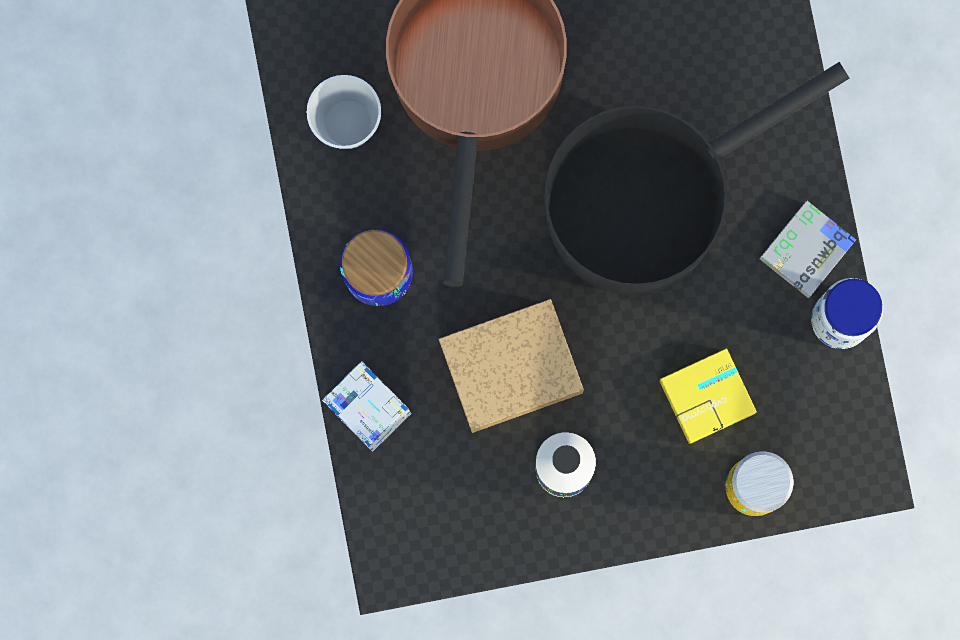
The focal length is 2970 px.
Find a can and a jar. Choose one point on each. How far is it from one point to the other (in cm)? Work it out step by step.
Can: at (759, 483), depth ~ 321.6 cm
Jar: at (376, 267), depth ~ 327.0 cm
Gap across the image ~ 47.8 cm
Depth gap = 327.0 - 321.6 = 5.4 cm
Distance = sqrt(gap across the image**2 + depth gap**2) = sqrt(47.8**2 + 5.4**2) = 48.1 cm
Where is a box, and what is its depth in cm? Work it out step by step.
Pixel: (807, 249)
Edges: (784, 278), (830, 220)
Size in the image = sqrt((830 - 784)**2 + (278 - 220)**2) = 74 px
Real size ~ 8.5 cm
Distance from the camera = focal length * real size / size in the image = 2970 * 8.5 / 74 = 341.1 cm
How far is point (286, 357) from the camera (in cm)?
425.9
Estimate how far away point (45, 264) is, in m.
4.278
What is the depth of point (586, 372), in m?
3.354
